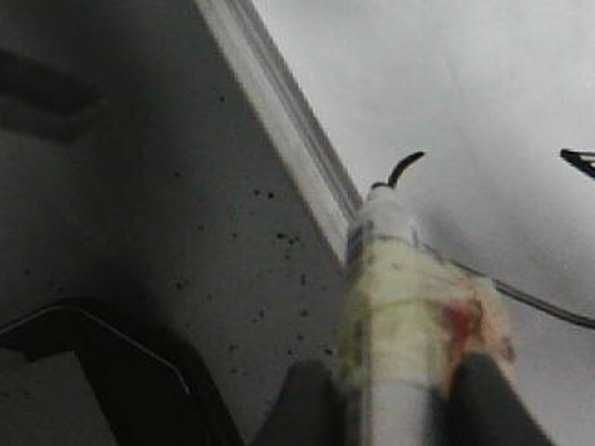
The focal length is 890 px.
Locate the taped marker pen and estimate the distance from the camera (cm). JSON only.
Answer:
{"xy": [398, 297], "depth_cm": 12.0}

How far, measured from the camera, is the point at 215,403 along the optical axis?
1169 millimetres

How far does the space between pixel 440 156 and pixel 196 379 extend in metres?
0.952

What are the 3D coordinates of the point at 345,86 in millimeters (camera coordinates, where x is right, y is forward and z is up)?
(15, 276, 42)

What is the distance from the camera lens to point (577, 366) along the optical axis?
0.243 meters

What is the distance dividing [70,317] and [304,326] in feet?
0.954

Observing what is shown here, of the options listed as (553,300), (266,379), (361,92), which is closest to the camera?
(553,300)

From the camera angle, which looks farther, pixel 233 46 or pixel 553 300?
pixel 233 46

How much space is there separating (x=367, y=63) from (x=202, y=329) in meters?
0.965

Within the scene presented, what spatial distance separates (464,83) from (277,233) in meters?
0.973

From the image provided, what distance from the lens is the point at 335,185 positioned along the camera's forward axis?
11.16 inches

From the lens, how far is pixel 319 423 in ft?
0.316

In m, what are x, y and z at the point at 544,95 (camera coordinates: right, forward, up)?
(0.066, 0.233, 0.034)

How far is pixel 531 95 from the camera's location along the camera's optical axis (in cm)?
23.5

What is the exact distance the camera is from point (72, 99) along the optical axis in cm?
16.3

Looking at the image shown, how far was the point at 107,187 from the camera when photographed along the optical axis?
1.239 metres

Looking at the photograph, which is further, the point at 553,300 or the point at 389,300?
the point at 553,300

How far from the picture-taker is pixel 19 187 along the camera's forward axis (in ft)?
4.074
